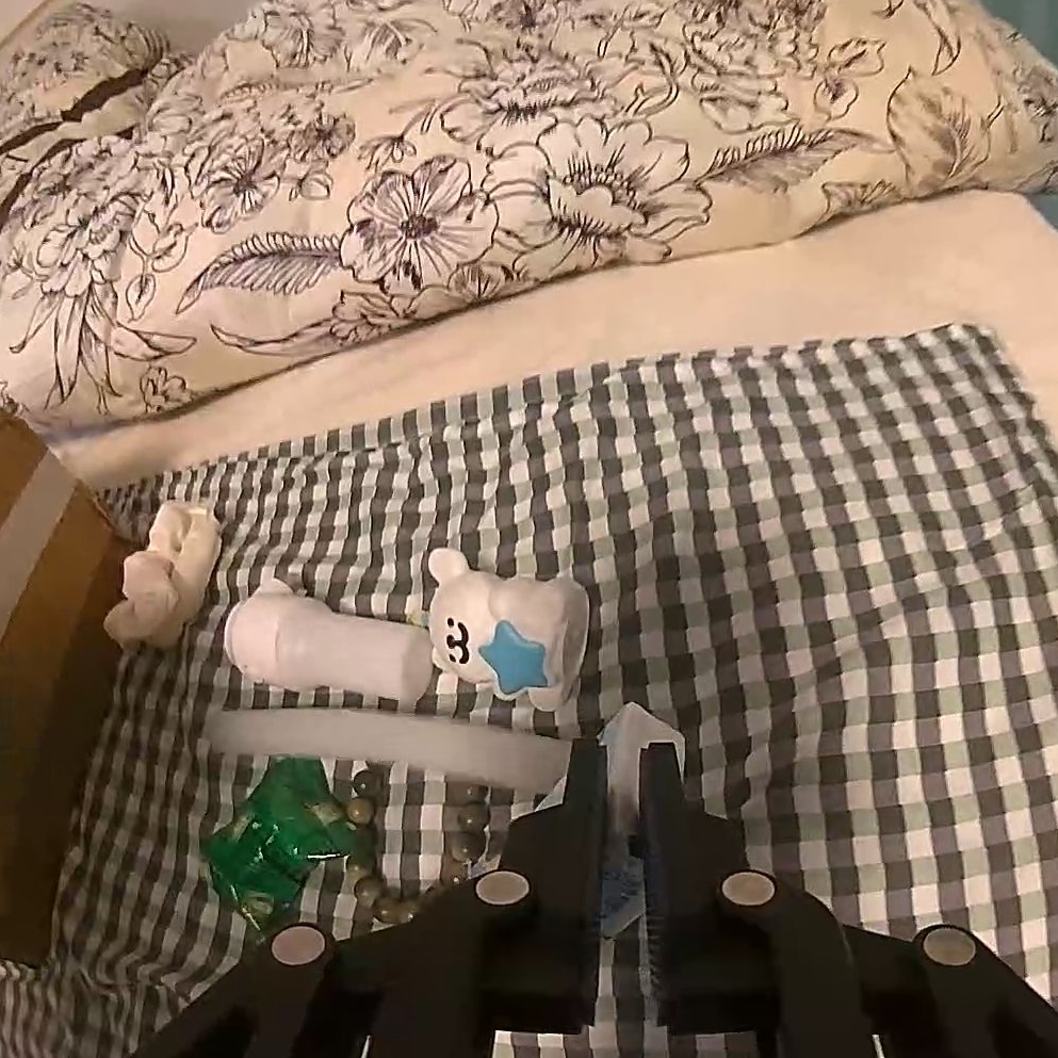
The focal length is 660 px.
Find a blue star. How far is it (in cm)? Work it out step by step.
Pixel: (511, 655)
Opposite edges: (498, 622), (529, 686)
Apparent size = sqrt((529 - 498)**2 + (686 - 622)**2) = 71 px
Real size ~ 2.6 cm
Depth = focal length * real size / apparent size = 660 * 2.6 / 71 = 24.2 cm
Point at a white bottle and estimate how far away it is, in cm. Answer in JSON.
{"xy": [287, 640], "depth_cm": 25.5}
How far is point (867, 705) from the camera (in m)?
0.217
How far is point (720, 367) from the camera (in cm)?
31.6
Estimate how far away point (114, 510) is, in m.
0.380
